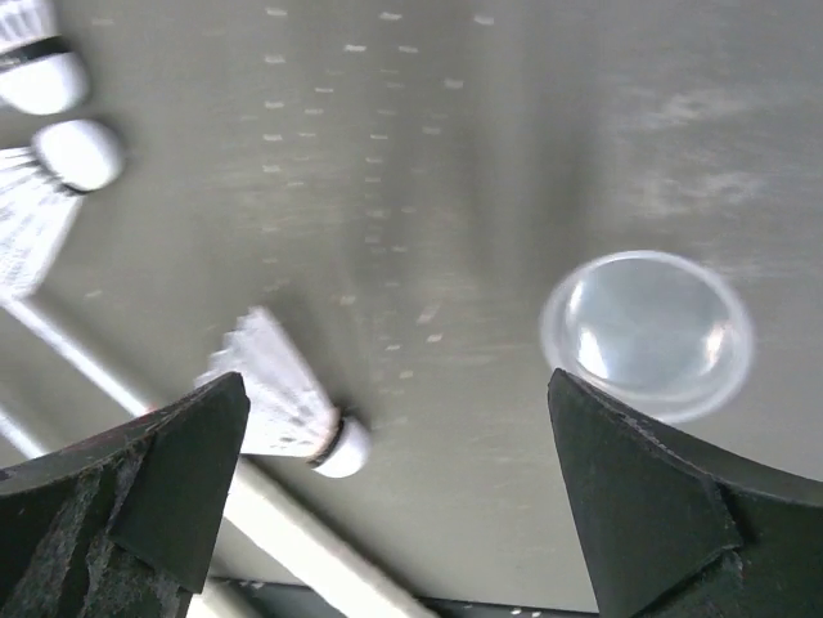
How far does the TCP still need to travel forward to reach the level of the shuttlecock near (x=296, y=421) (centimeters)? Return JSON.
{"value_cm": 1.9}

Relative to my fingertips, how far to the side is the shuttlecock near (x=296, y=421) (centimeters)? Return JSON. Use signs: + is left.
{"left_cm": 4.4}

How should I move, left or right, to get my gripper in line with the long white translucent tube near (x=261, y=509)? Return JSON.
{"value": "left"}

